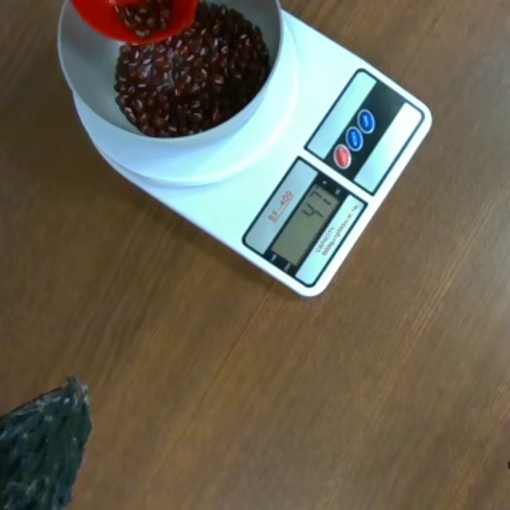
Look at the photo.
Would you say the scale at 343,179 is less than 10 centimetres from the gripper's fingertips?
Answer:
no
